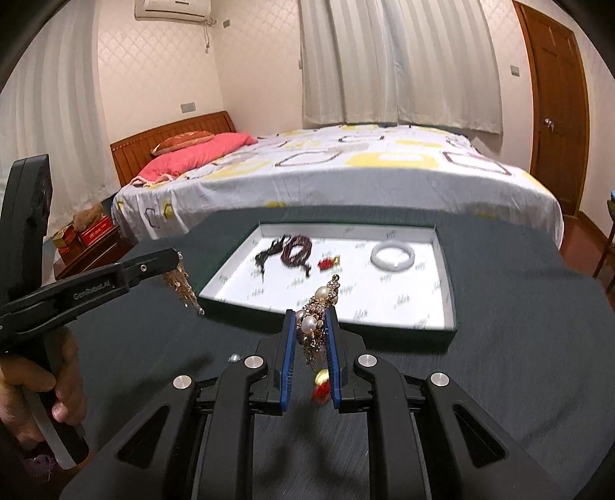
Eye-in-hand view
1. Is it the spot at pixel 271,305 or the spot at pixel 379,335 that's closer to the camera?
The spot at pixel 379,335 sits closer.
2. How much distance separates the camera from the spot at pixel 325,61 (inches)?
Depth: 54.7 inches.
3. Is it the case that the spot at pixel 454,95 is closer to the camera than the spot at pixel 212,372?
no
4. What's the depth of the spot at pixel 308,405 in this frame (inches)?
Its depth is about 7.5 inches.
